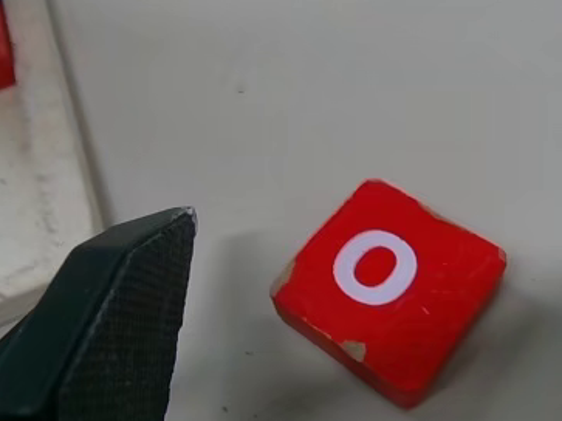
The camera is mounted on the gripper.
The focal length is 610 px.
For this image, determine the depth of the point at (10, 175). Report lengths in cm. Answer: 13.7 centimetres.
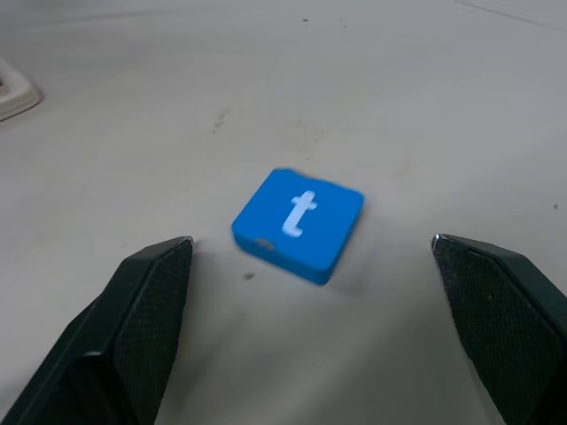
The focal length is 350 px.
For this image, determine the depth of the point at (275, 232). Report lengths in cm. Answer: 9.7 centimetres.
